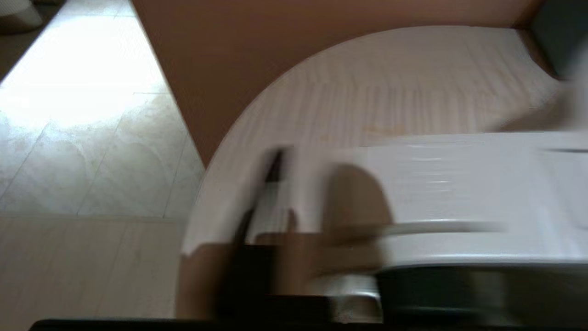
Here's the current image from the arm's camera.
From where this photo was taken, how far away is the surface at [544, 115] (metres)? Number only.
0.319
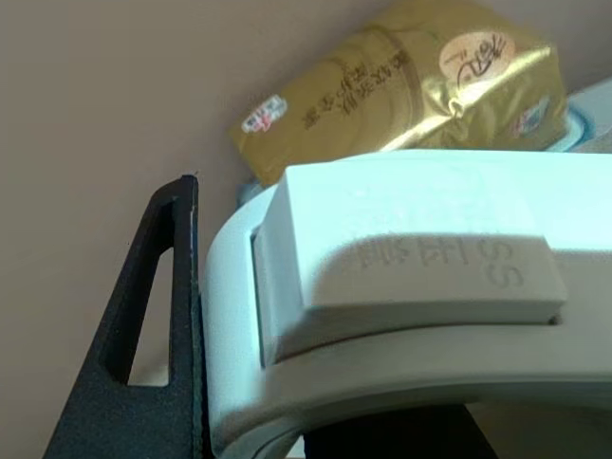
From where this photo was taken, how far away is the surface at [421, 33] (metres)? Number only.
0.309
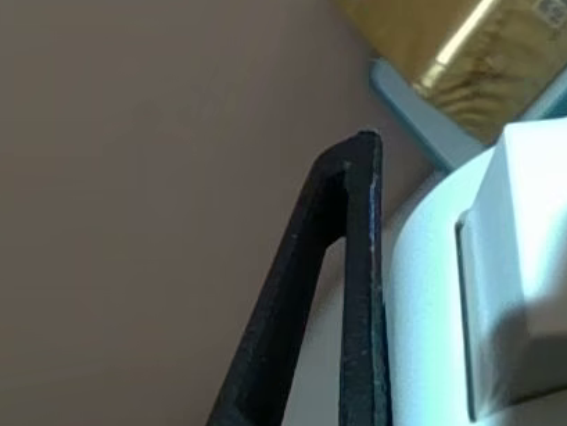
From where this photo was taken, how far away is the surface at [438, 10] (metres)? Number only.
0.414
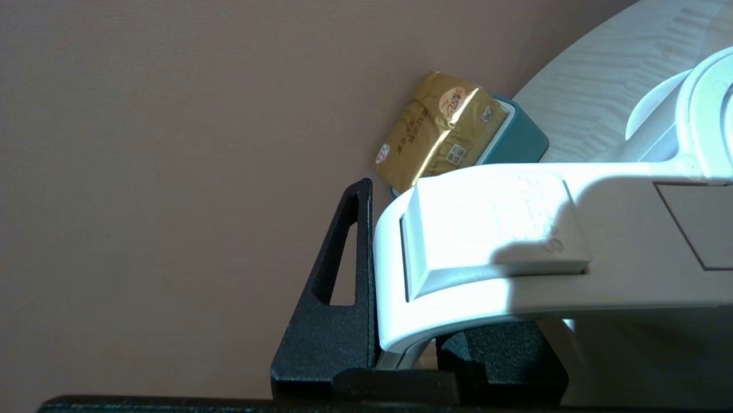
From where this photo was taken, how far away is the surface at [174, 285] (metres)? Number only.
0.436
